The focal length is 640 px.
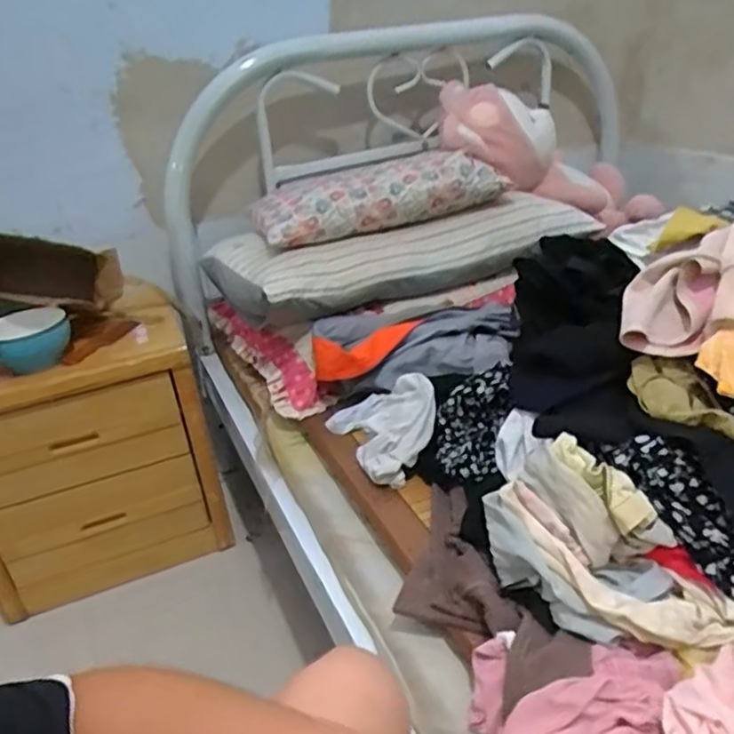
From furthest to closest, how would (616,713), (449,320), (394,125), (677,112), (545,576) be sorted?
(677,112) > (394,125) > (449,320) > (545,576) > (616,713)

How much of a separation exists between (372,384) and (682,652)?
57.9 cm

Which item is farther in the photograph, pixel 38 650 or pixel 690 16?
pixel 690 16

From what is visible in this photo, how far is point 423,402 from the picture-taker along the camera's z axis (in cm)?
87.8

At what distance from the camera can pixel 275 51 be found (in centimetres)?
119.8

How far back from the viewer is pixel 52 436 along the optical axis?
1128mm

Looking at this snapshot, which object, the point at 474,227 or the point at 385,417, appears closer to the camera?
the point at 385,417

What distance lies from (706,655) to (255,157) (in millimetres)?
1264

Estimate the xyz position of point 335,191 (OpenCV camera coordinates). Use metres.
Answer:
(-0.057, -0.314, 1.155)

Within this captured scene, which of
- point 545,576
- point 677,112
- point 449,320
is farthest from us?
point 677,112

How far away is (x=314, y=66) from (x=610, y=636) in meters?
1.137

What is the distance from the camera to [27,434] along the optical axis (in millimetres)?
1112

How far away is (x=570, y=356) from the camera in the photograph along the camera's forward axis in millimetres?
758

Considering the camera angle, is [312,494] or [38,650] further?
[38,650]

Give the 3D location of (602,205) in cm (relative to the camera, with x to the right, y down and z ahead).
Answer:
(51.4, -35.1, 140.3)

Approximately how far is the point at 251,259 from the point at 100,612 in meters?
0.777

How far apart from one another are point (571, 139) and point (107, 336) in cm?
128.0

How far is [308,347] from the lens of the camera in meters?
1.081

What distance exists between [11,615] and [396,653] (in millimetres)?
943

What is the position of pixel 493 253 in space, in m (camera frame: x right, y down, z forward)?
(0.237, -0.212, 1.208)

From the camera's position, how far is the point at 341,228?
114.0cm

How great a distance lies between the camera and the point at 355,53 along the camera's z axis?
1.305 meters

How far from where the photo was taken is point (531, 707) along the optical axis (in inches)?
21.10
